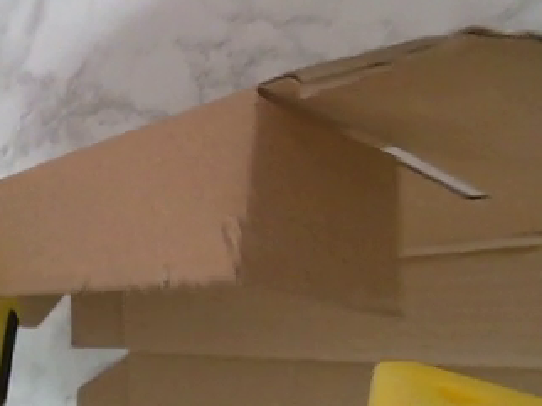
Input: Pushed sideways the long way to the frame's border, which border does the box located at (520, 243) hit, right or left?
Output: left
Input: Which side of centre would the box located at (520, 243) appear on in a copy of this photo wrongly mirrored left-to-right twice, left or right?
Output: right
